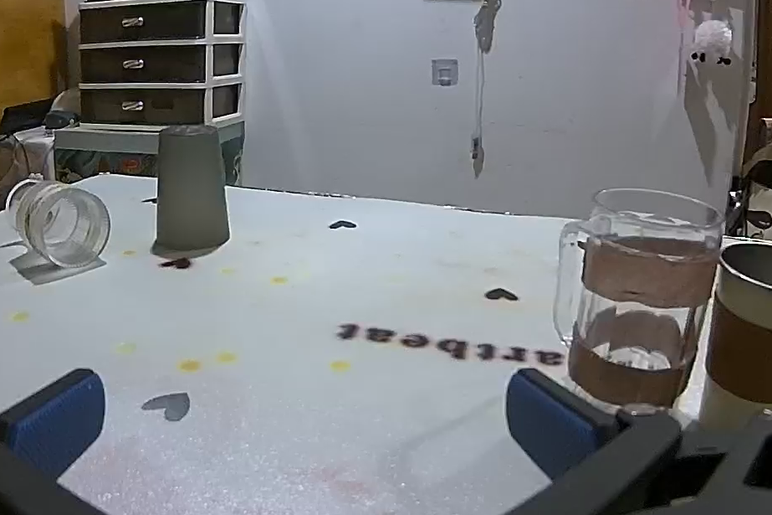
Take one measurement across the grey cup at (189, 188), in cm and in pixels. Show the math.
Physical size ~ 6.6 cm
Endpoints: (158, 188), (224, 188)
Apparent size = 224 - 158 = 66 px
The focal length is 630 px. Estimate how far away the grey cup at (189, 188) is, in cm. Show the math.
Depth = focal length * physical size / apparent size = 630 * 6.6 / 66 = 63.0 cm
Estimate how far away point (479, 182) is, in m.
1.318
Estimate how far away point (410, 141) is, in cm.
134.5
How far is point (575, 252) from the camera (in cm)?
35.1
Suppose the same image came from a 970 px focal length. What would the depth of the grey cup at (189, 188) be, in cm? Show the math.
Depth = focal length * physical size / apparent size = 970 * 6.6 / 66 = 97.0 cm
